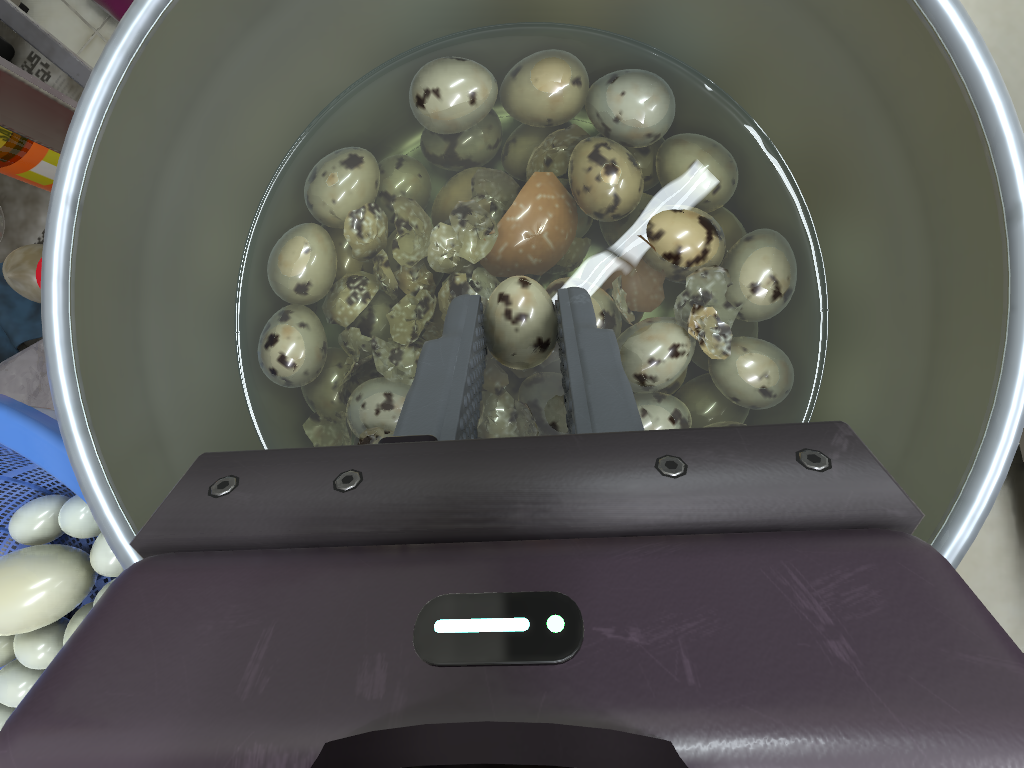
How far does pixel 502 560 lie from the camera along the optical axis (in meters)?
0.060

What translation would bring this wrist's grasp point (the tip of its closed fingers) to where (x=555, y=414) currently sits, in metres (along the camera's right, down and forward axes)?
(0.012, 0.034, 0.003)

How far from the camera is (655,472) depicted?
7.0 cm

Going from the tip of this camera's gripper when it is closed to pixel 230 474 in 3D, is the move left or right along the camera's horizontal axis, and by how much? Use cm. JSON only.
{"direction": "left", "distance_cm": 5.0}

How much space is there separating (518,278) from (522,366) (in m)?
0.028

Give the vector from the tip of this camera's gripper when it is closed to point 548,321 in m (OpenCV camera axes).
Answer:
(0.008, 0.004, -0.016)

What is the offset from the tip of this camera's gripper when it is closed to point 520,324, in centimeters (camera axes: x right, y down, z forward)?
(0.0, 0.5, -2.0)

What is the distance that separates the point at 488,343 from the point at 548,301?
24mm

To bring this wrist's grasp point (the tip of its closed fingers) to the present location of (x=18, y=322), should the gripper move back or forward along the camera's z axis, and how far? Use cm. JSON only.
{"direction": "forward", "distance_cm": 34.8}

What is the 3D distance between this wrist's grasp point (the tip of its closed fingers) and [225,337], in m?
0.107

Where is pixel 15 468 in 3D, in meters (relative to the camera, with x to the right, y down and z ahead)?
(-0.259, 0.044, 0.243)

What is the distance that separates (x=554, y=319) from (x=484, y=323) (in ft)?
0.074

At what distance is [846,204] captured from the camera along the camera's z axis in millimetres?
145

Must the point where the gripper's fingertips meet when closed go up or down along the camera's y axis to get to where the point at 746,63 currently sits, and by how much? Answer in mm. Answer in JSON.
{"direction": "up", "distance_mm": 78}

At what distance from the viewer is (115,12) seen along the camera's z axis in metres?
0.602

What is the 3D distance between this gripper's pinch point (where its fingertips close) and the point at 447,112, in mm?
78

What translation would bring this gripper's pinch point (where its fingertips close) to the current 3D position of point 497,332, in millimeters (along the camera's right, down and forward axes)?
(-8, 7, -16)

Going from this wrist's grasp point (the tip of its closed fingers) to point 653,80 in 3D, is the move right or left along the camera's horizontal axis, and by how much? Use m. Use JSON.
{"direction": "right", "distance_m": 0.046}

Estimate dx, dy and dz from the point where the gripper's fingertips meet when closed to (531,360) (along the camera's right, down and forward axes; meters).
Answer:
(0.003, 0.016, -0.011)

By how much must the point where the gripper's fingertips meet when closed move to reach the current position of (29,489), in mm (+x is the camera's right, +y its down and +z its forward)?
(-257, 79, 83)
